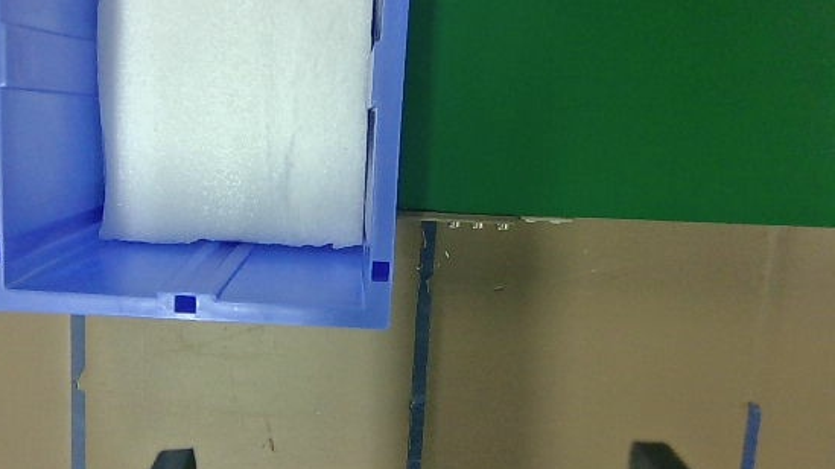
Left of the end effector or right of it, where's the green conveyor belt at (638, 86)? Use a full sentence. From the hand's current position, the green conveyor belt at (638, 86) is to the right.
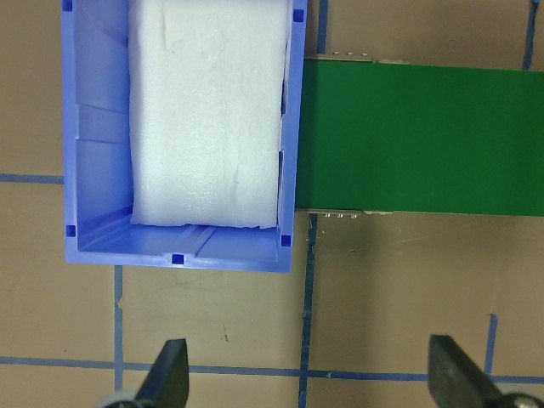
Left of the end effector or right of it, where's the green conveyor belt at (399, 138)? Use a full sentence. From the hand's current position, the green conveyor belt at (399, 138) is to the right.
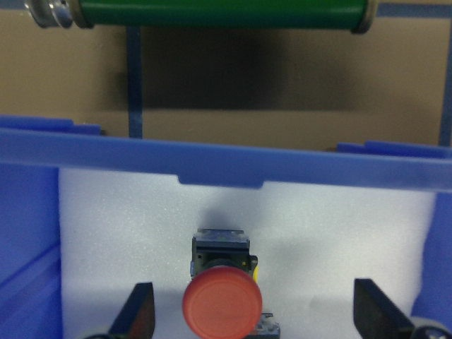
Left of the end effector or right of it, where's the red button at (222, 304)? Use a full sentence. From the hand's current position, the red button at (222, 304) is to the left.
